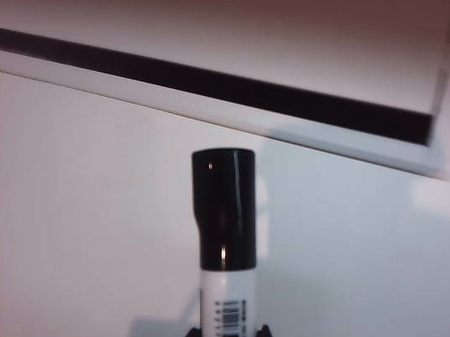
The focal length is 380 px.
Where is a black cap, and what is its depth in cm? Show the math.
Position in the image: (223, 171)
Edges: (222, 148), (225, 270)
Size in the image = sqrt((225 - 222)^2 + (270 - 148)^2) = 122 px
Actual size: about 3.1 cm
Depth = focal length * actual size / size in the image = 380 * 3.1 / 122 = 9.7 cm
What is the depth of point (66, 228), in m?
0.209
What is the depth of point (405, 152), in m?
0.179
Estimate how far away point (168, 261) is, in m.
0.192
